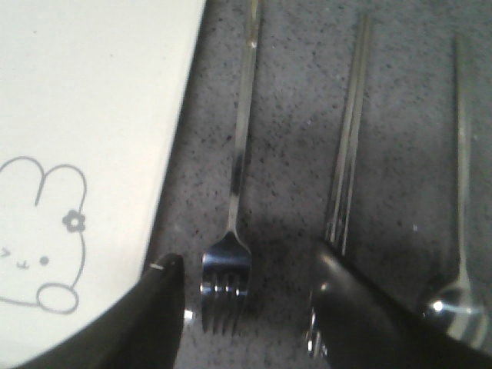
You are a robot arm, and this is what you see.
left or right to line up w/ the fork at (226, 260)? left
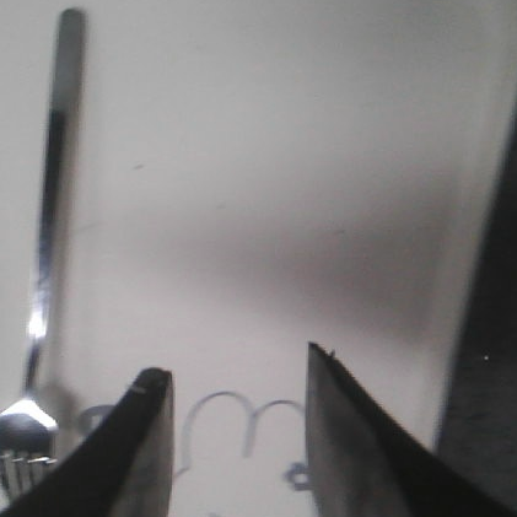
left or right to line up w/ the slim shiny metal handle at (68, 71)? left
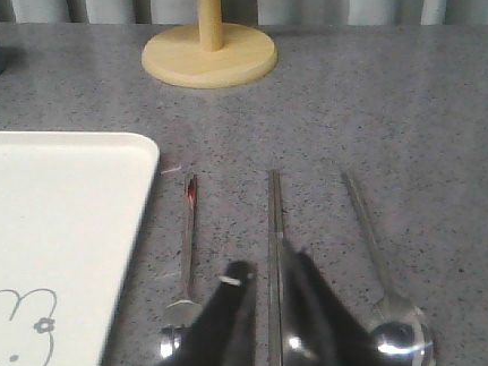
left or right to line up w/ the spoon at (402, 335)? right
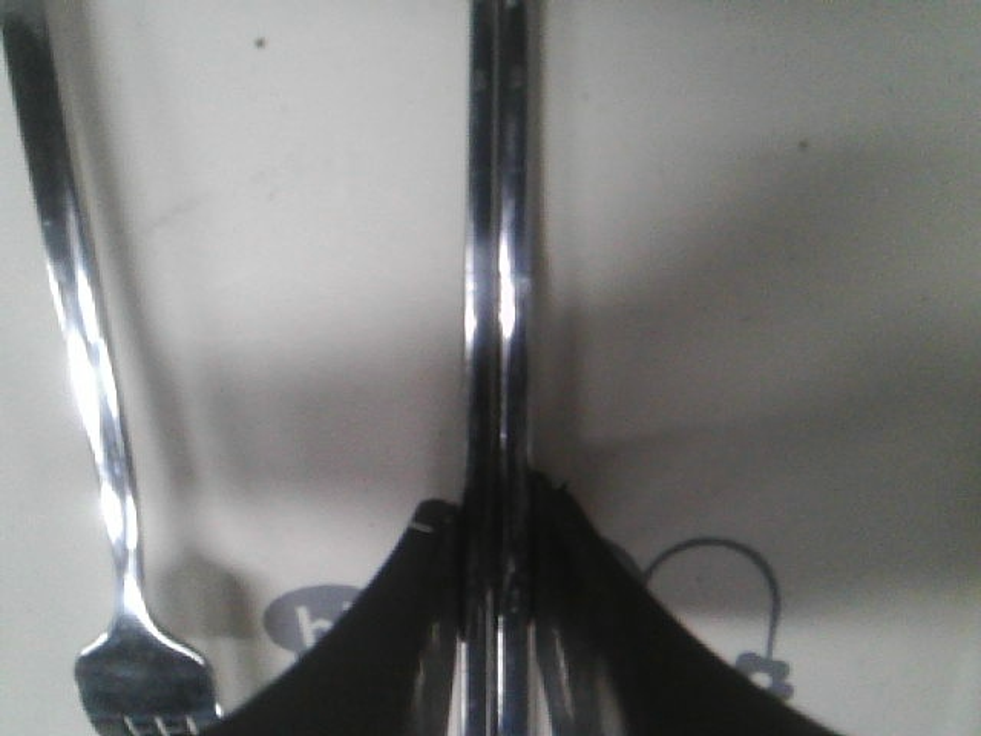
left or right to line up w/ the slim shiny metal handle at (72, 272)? left
